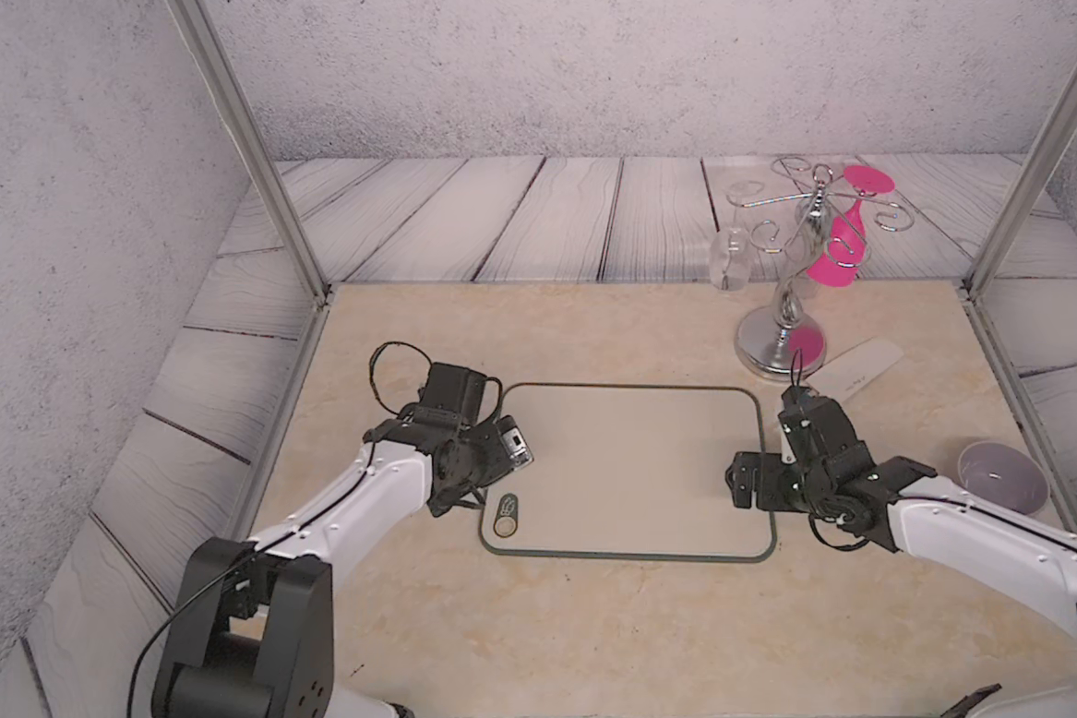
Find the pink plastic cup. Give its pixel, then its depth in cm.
(848, 239), 102.6 cm
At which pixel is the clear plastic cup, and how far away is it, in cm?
(729, 257), 108.7 cm
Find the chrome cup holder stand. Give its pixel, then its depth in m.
(782, 343), 1.131 m
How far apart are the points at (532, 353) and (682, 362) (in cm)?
24.6
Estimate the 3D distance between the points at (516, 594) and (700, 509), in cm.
27.0
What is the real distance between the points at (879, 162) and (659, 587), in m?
0.719
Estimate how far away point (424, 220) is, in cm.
117.0
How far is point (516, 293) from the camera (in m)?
1.238
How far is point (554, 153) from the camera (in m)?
1.078
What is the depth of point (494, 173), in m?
1.095
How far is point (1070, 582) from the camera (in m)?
0.471
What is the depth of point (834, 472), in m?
0.685
